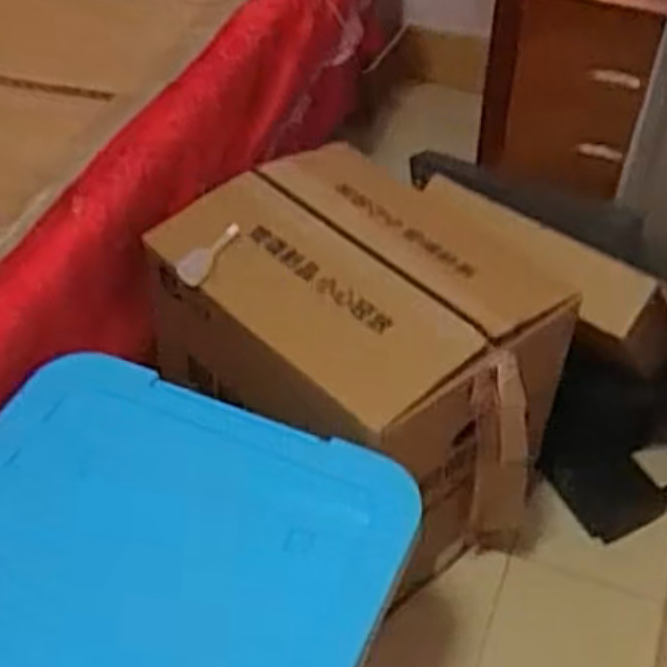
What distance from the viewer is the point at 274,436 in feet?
3.319

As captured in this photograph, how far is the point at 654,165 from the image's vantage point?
5.020 feet

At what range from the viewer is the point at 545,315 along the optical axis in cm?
105.9

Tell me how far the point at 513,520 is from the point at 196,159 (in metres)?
0.647

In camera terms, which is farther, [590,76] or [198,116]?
[590,76]

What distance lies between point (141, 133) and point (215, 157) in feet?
0.302

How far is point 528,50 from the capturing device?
5.234 feet

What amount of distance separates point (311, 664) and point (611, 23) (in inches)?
41.62

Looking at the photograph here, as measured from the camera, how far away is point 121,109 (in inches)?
47.87

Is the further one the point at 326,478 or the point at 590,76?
the point at 590,76

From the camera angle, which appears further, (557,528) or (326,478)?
(557,528)

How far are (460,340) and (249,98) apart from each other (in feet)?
1.567

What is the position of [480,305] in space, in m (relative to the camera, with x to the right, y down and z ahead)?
(0.159, -0.030, 1.069)

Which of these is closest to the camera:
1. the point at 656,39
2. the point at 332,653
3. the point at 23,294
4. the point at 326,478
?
the point at 332,653

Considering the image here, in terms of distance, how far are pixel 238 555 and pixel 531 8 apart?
0.999 m

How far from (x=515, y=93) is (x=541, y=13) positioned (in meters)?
0.183

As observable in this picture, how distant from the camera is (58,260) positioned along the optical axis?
1125mm

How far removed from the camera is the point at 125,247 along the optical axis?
1160 mm

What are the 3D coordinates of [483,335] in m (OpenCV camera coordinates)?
(0.158, 0.003, 1.043)

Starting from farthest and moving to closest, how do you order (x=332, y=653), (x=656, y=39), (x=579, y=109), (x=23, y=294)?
(x=579, y=109) → (x=656, y=39) → (x=23, y=294) → (x=332, y=653)

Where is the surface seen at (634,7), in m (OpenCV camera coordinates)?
(0.433, -0.470, 1.424)

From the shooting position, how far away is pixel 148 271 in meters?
1.180

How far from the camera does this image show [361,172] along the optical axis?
126.2 centimetres
